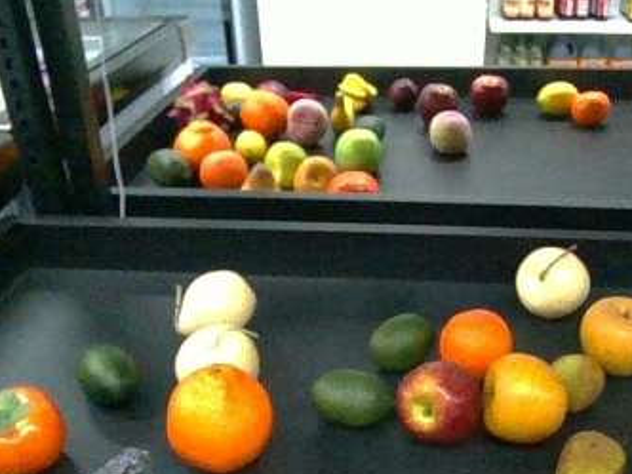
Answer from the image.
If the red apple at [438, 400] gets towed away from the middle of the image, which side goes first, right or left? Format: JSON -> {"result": "right"}
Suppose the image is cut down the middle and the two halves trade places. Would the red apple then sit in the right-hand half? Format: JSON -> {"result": "no"}
